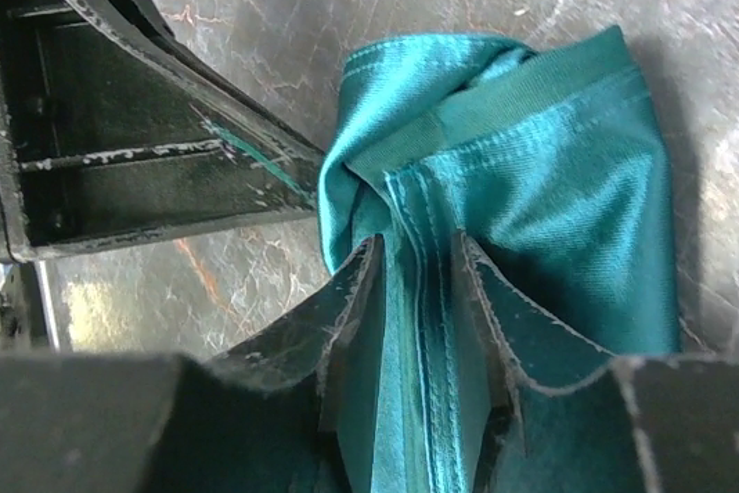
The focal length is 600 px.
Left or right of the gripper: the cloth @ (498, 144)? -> Right.
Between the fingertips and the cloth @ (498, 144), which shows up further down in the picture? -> The fingertips.
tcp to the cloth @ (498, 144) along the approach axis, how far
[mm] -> 13 millimeters.
